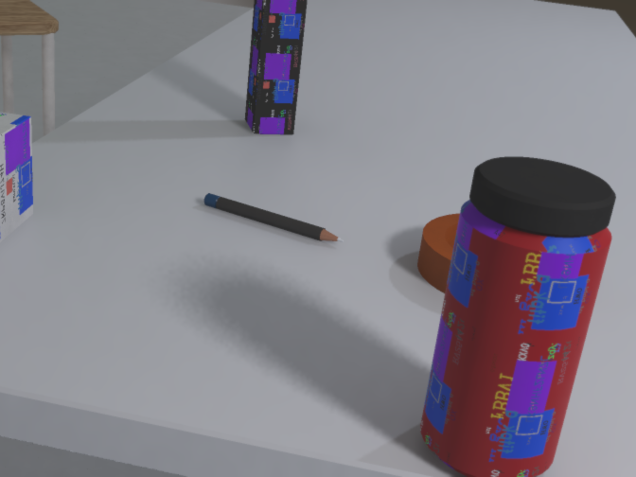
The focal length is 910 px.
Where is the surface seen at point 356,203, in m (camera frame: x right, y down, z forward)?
(0.030, -0.028, 0.719)

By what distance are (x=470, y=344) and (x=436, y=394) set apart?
1.46 inches

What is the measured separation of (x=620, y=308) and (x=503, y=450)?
233mm

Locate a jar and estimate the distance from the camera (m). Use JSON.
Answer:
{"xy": [516, 315], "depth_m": 0.375}

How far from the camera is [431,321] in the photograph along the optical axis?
552mm

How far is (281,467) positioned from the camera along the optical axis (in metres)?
0.426

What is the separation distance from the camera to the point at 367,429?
44.3 centimetres

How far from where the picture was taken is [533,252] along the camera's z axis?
36.3cm

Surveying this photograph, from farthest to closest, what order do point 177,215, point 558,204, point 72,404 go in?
point 177,215 → point 72,404 → point 558,204

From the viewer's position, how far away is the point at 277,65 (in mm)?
832

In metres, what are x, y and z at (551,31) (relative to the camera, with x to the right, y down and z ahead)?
(0.398, -0.353, 1.555)

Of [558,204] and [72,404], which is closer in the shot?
[558,204]

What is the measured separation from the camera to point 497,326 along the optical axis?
14.96 inches

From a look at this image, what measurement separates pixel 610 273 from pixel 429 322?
0.568 feet

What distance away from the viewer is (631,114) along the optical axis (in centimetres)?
107.8

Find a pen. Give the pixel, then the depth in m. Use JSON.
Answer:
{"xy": [270, 218], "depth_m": 0.653}

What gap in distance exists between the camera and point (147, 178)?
0.719 m

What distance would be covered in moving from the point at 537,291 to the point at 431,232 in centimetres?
25.0
